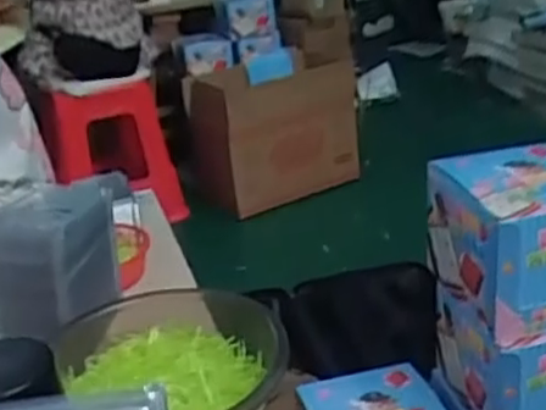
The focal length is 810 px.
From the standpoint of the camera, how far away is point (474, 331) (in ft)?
2.770

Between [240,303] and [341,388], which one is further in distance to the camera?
[341,388]

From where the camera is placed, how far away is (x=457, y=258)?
2.837 ft

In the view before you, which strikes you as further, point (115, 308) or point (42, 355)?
point (115, 308)

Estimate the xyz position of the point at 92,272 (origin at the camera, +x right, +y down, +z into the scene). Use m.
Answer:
(-0.198, 0.074, 0.900)

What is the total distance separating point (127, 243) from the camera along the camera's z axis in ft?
3.449

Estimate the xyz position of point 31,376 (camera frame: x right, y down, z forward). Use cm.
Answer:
(-15.4, 10.9, 52.5)

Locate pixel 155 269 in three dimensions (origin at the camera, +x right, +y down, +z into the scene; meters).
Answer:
(-0.139, 0.076, 0.971)

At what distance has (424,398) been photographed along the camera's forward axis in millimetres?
926

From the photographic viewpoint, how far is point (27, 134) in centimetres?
194.9

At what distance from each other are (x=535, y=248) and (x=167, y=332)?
363 millimetres

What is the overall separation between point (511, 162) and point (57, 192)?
49.1cm

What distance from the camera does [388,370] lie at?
3.210ft

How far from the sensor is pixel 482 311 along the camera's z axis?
804 mm

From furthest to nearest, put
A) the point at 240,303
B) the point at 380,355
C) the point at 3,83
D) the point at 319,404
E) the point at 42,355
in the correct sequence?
1. the point at 380,355
2. the point at 3,83
3. the point at 319,404
4. the point at 240,303
5. the point at 42,355

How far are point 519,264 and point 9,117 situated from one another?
1.408 m

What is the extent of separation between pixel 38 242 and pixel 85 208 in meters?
0.104

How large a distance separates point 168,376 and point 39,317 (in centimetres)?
13.6

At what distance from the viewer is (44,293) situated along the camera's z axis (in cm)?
74.8

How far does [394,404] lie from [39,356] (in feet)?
1.620

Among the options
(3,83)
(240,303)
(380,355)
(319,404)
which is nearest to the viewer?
(240,303)

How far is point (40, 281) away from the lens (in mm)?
746

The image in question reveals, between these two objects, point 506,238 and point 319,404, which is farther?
point 319,404
